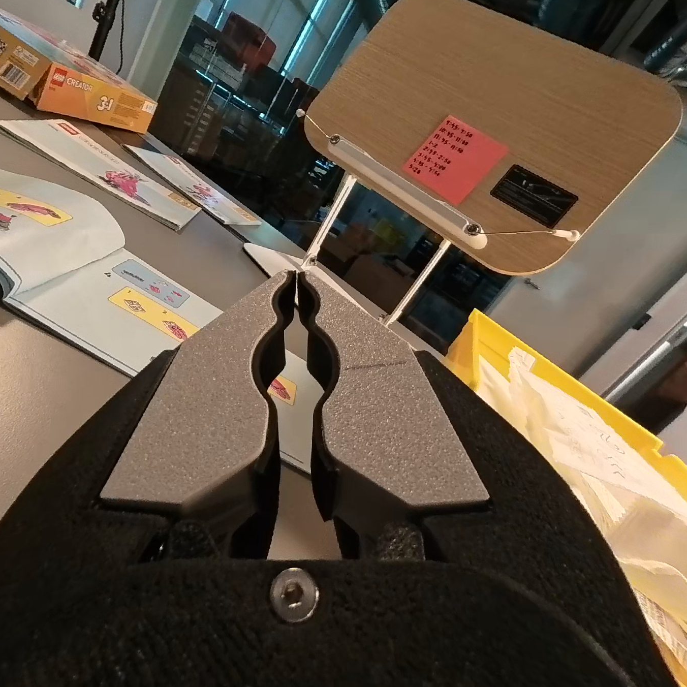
Checking point <73, 153> against the open pale-blue instruction booklet located at <48, 241>, the one with less depth is the open pale-blue instruction booklet located at <48, 241>.
From the lens, point <474, 40> is about 454 mm away.
The range offset of point <355, 92> beyond point <314, 524> is 265 mm.
Point <580, 133> sits 418 mm from the camera.
